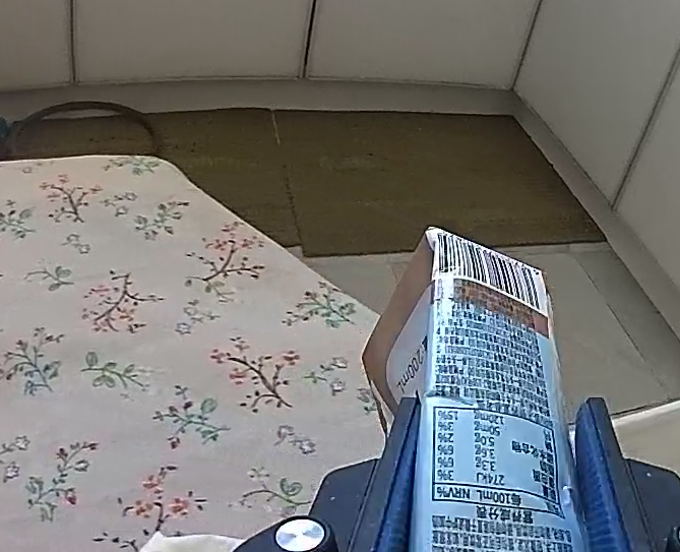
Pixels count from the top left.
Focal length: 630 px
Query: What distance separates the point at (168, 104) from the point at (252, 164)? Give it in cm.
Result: 21.5 centimetres
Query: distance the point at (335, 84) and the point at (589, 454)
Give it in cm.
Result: 105.2 centimetres
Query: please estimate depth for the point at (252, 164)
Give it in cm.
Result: 99.0 centimetres
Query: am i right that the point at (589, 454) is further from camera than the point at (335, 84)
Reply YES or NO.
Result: NO
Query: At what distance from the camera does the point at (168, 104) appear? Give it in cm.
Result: 105.1 centimetres
